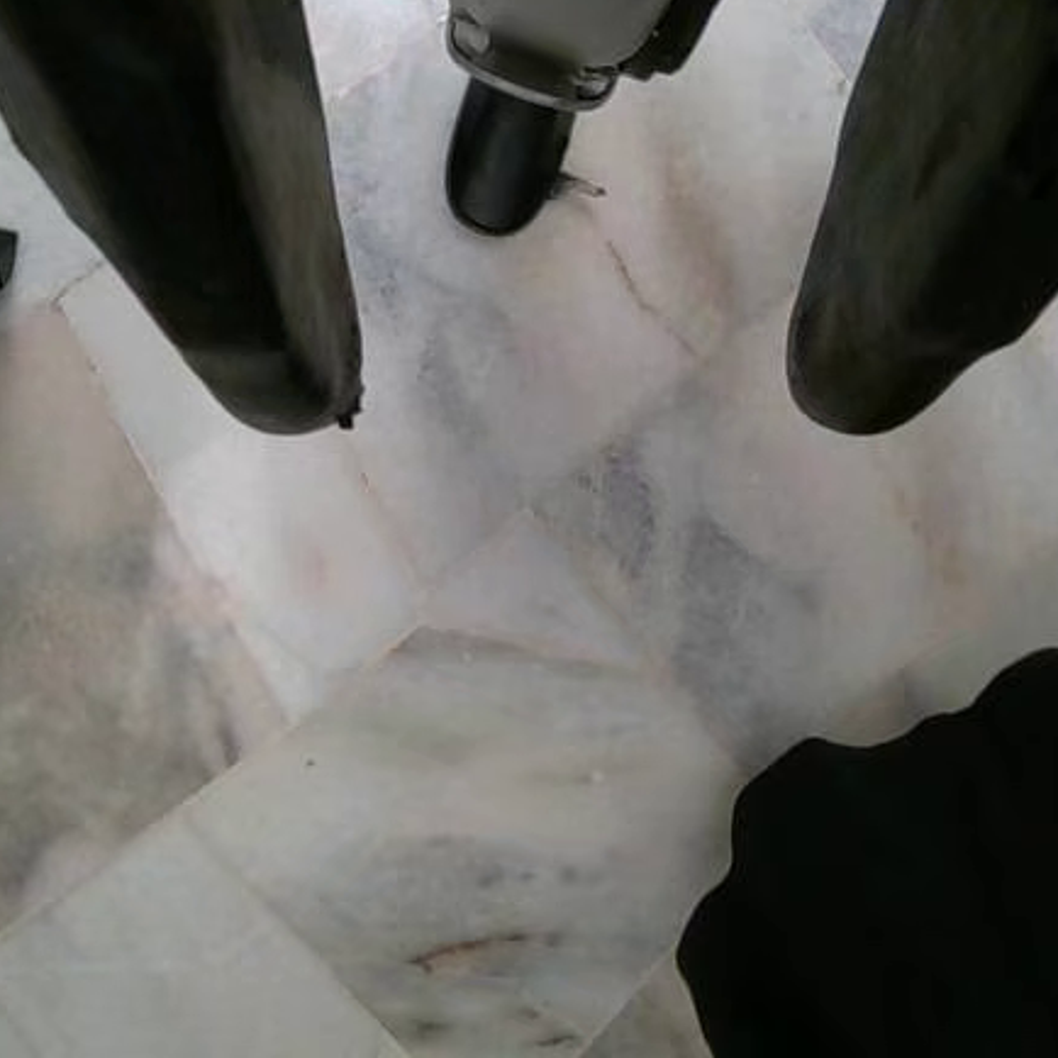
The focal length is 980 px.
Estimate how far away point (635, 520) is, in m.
0.669
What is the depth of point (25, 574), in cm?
62.1
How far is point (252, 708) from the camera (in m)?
0.649
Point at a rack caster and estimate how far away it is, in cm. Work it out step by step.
Pixel: (508, 145)
Edge pixels: (449, 146), (558, 182)
Span in pixels = √((558 - 449)² + (182 - 146)²) = 115 px
Real span ≈ 7.0 cm
Distance from the camera = focal length · real span / span in pixels = 980 · 7.0 / 115 = 59.7 cm
